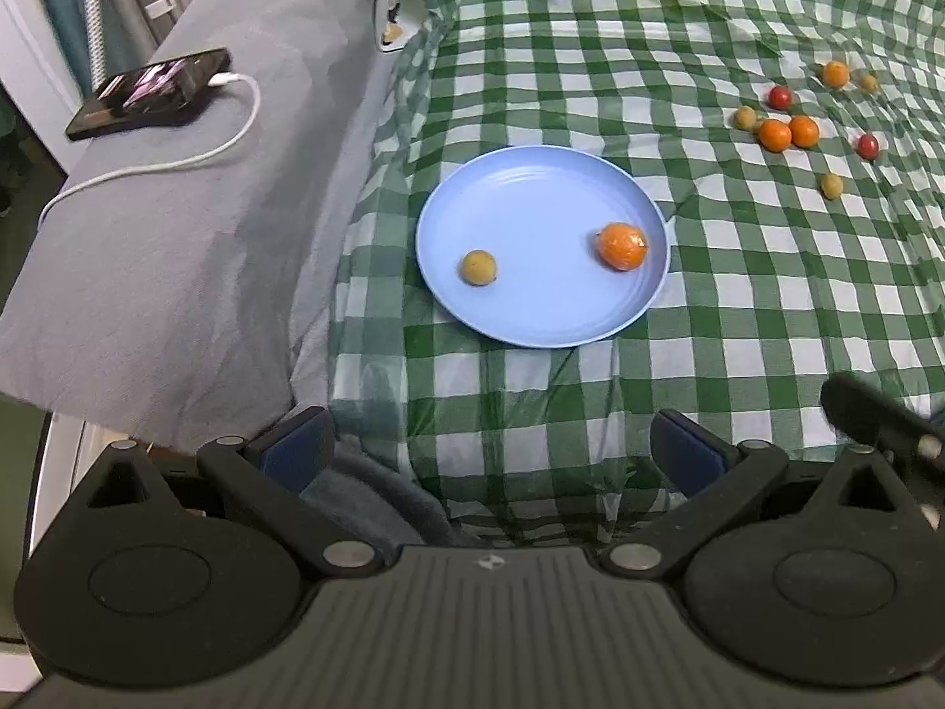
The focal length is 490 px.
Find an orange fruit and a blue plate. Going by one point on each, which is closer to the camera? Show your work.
Orange fruit: pixel (620, 243), depth: about 36.3 cm
Blue plate: pixel (536, 206), depth: about 41.0 cm
Comparison: 36.3 < 41.0
Closer to the camera: orange fruit
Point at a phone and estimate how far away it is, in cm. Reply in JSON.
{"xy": [168, 91], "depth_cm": 27.1}
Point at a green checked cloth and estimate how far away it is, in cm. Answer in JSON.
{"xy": [608, 5], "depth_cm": 56.4}
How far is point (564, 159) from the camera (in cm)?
42.1
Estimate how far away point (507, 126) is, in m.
0.445
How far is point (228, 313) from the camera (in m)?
0.265
